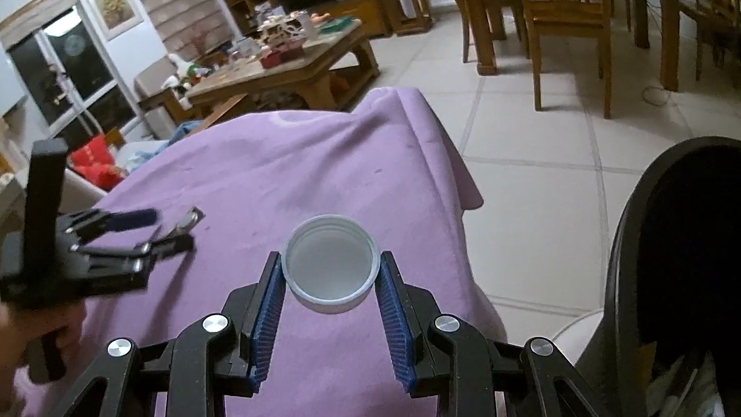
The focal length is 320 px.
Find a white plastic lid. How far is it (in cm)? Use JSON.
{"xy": [332, 271], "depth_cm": 11.8}
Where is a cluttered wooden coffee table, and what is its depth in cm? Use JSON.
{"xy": [282, 67], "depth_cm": 185.0}
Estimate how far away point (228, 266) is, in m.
0.227
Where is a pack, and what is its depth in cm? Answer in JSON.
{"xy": [188, 217], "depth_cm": 29.4}
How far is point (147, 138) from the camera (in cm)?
324.0
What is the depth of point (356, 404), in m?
0.122
